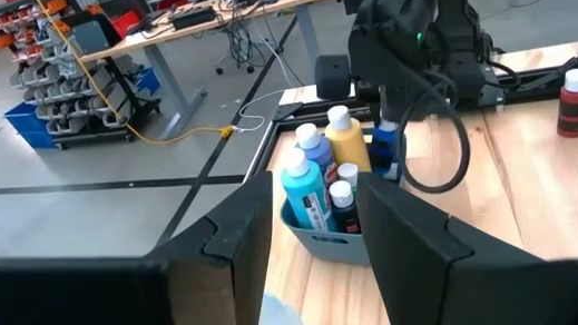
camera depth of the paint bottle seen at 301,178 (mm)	426
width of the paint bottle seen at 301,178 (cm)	5
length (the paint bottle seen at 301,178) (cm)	11
